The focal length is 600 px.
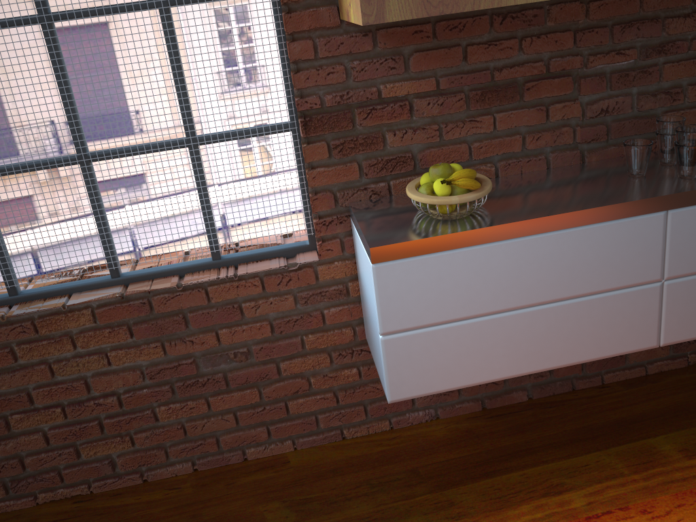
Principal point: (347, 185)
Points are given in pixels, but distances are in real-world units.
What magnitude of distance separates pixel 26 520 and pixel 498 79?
2027mm

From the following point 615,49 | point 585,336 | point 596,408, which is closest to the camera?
point 585,336

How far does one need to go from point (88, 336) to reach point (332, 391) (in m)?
0.80

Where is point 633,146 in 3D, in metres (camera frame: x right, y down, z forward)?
(0.80, -0.11, 1.68)

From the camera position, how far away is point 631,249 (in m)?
1.62

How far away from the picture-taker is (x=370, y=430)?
2.09 metres

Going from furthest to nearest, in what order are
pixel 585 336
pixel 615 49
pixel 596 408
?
pixel 596 408 → pixel 615 49 → pixel 585 336

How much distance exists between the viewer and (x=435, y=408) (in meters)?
2.12

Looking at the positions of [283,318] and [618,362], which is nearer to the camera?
[283,318]

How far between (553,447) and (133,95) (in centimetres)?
424

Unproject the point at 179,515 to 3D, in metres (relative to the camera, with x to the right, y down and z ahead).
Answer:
(-0.52, 1.03, 1.86)

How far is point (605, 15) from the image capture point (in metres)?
1.76

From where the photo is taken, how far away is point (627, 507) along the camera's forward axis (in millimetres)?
1697

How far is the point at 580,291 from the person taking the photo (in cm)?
163

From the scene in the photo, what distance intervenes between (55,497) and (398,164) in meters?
1.57

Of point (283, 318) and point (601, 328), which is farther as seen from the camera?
point (283, 318)

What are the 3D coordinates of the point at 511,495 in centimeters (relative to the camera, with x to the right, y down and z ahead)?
(49, 92, 178)

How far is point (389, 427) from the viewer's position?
209cm

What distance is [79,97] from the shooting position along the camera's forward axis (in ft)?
16.0

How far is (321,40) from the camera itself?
5.41 ft

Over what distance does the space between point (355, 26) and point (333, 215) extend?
0.56 m

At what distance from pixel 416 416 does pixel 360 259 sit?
728 millimetres

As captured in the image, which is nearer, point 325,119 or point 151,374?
point 325,119
